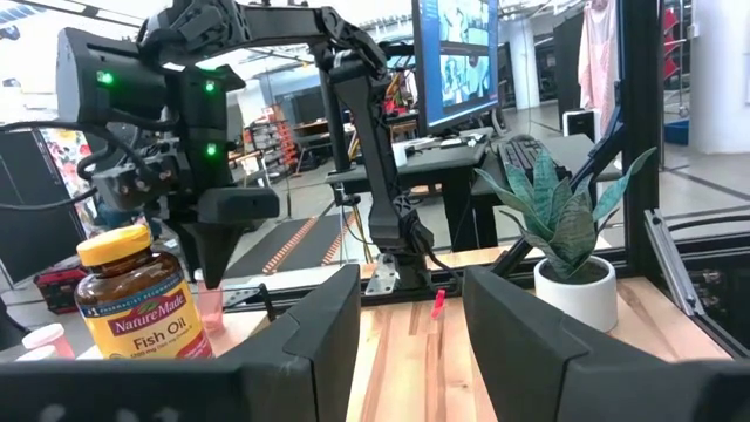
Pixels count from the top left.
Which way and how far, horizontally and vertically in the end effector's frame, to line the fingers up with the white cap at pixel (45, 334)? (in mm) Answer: You'd move 296 mm to the left and 152 mm down.
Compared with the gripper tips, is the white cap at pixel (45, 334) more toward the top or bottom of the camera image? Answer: The white cap at pixel (45, 334) is closer to the bottom edge than the gripper tips.
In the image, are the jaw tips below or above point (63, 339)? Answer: The jaw tips appear above point (63, 339) in the image.
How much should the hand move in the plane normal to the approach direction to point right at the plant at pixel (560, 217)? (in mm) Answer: To line the gripper up with the plant at pixel (560, 217) in its own frame, it should move 208 mm to the right and 103 mm down.
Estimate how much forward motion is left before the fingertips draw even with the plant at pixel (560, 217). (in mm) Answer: About 330 mm along the axis.
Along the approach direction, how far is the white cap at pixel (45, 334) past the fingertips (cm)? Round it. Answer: About 17 cm.
